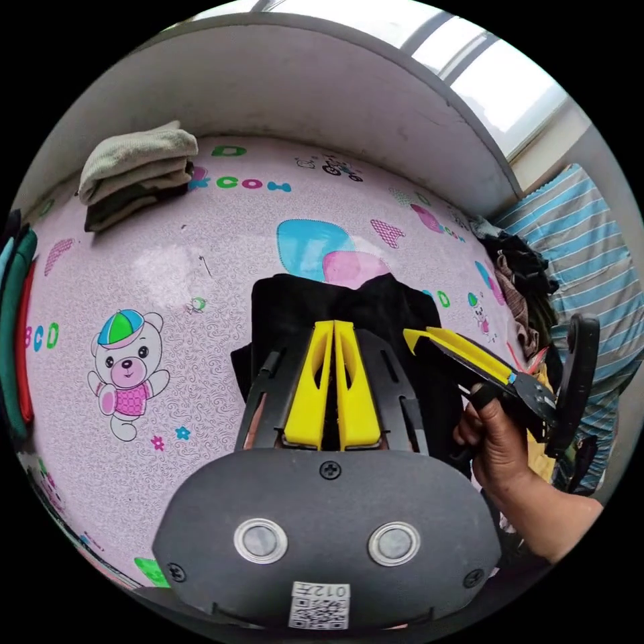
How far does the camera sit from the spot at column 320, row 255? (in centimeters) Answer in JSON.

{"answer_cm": 31}

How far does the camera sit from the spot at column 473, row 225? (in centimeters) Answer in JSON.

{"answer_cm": 86}

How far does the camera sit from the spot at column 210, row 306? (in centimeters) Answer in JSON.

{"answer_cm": 22}

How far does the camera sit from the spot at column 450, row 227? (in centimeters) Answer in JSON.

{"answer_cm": 66}

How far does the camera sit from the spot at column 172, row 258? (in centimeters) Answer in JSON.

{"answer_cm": 22}

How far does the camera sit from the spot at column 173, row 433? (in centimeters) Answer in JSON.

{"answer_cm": 15}

